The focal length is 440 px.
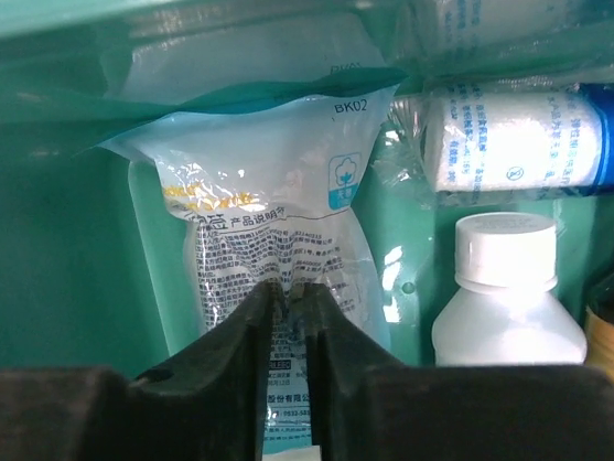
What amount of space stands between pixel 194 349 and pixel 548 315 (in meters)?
0.10

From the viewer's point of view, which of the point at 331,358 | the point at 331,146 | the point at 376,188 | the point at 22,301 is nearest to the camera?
the point at 331,358

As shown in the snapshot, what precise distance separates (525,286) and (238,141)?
9.4 cm

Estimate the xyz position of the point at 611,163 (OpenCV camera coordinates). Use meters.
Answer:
(0.086, -0.019, 0.121)

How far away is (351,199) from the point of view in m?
0.14

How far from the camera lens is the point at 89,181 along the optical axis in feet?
0.46

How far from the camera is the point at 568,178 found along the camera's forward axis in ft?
0.41

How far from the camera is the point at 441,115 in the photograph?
12.5 centimetres

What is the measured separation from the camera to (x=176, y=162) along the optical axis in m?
0.13

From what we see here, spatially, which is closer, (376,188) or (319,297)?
(319,297)

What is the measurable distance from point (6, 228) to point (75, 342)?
0.04m

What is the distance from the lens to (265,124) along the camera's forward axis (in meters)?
0.13

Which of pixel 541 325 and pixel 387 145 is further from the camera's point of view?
pixel 387 145

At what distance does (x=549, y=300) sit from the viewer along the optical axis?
0.13m

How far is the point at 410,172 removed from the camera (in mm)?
148

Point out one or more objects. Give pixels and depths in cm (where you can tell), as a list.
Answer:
- wrapped gauze roll (505, 140): 12.2 cm
- clear printed packet (273, 179)
- white bottle (505, 295): 12.4 cm

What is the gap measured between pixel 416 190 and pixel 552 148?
0.145 ft

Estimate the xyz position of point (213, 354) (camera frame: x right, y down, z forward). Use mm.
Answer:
(-18, 24, 84)
